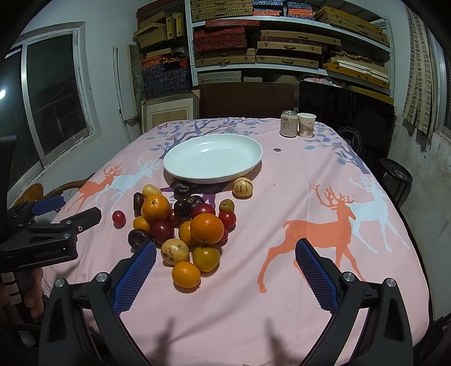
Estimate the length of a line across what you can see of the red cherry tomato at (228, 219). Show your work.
True size ≈ 2.8 cm
Edges: (223, 211), (233, 226)
Size in pixels = √((233 - 223)² + (226 - 211)²) = 18 px
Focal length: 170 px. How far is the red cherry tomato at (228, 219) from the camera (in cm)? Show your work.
Distance = focal length × true size / size in pixels = 170 × 2.8 / 18 = 26.4 cm
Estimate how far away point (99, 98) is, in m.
1.038
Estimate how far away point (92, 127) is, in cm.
111.5
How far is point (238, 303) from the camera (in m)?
0.180
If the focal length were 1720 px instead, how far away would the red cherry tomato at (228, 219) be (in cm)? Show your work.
Distance = focal length × true size / size in pixels = 1720 × 2.8 / 18 = 267.6 cm
